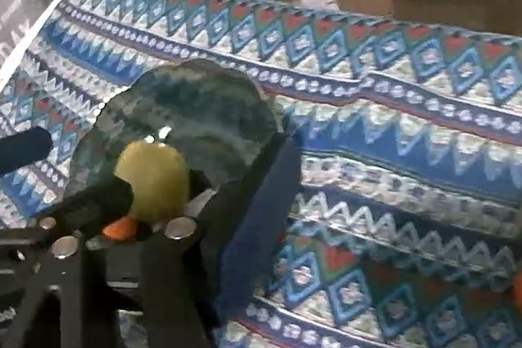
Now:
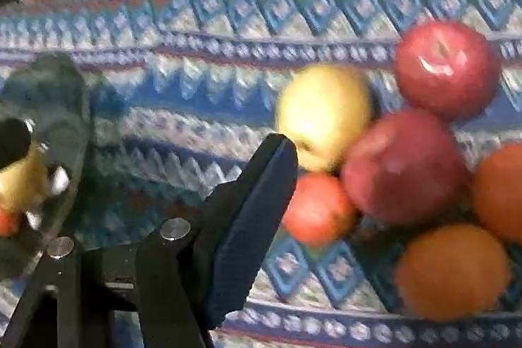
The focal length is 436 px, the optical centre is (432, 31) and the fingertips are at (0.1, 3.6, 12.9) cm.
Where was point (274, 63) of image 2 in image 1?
[499, 135]
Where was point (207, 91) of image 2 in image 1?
[426, 151]
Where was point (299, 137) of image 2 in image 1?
out of view
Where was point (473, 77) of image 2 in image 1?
out of view
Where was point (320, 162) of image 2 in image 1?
out of view
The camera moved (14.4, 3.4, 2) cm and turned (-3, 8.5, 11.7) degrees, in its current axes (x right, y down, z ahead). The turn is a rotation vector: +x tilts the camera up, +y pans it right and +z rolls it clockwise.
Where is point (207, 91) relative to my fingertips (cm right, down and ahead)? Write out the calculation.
In image 1: (426, 151)
Lens distortion: too large to triangulate
Depth by eye ≈ 31.3 cm
Right of the camera ≈ -18.0 cm
Down from the camera ≈ 4.8 cm
Offset = (right, down, depth) - fingertips = (-18.0, 4.8, 31.3) - (0.1, 3.6, 12.9) = (-18.1, 1.2, 18.4) cm
Between the fingers? no
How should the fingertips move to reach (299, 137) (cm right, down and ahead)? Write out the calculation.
In image 1: out of view, so can't triangulate
Depth by eye ≈ 24.6 cm
Right of the camera ≈ -8.0 cm
Down from the camera ≈ 6.4 cm
Offset = (right, down, depth) - fingertips = (-8.0, 6.4, 24.6) - (0.1, 3.6, 12.9) = (-8.1, 2.8, 11.7) cm
Between the fingers? no
